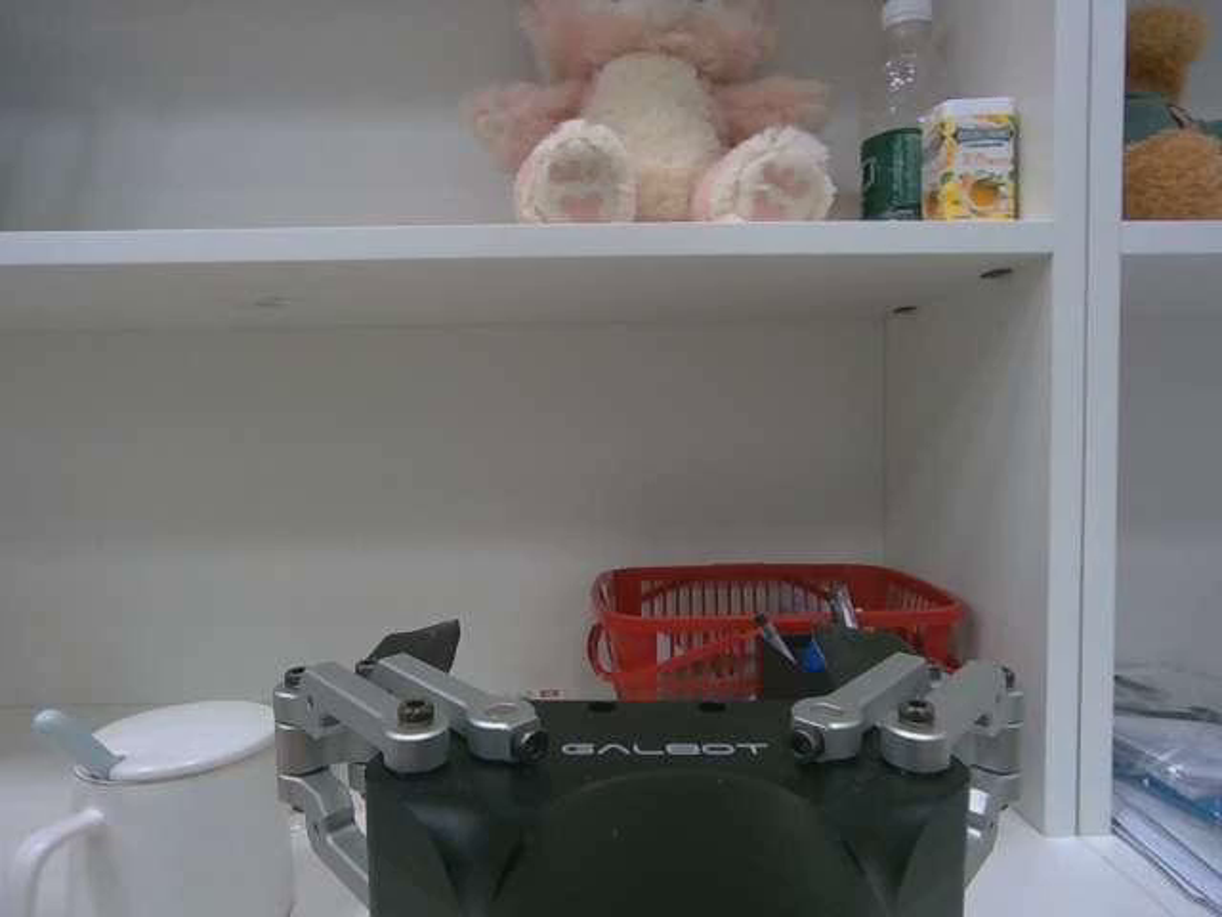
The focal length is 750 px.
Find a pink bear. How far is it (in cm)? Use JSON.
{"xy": [652, 125], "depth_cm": 49.3}
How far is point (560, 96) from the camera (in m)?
0.52
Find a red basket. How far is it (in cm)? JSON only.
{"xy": [676, 629], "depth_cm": 47.1}
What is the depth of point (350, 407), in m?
0.64
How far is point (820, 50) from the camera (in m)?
0.63
